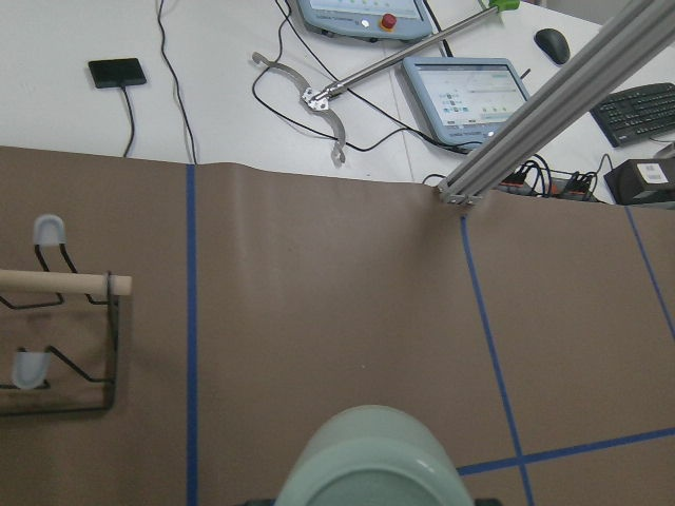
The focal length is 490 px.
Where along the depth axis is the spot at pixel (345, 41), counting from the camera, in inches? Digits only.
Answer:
38.4
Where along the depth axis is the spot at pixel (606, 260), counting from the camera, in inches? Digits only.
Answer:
33.1
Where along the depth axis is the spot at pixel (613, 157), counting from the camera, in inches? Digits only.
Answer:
45.5
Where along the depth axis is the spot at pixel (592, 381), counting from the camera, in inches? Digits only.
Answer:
28.3
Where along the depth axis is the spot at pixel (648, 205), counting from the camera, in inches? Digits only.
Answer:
43.0
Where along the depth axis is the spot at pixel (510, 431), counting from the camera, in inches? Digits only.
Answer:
24.8
